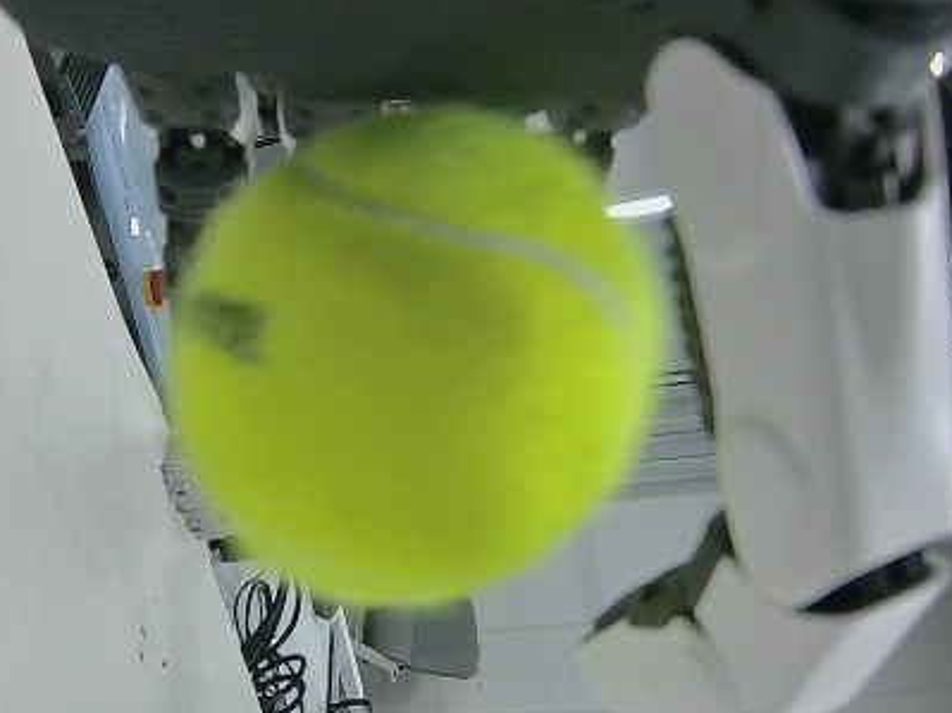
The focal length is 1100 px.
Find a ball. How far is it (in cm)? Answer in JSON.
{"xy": [416, 339], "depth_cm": 9.2}
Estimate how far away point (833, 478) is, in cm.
8.4
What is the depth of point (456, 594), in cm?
10.4
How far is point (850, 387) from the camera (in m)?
0.080
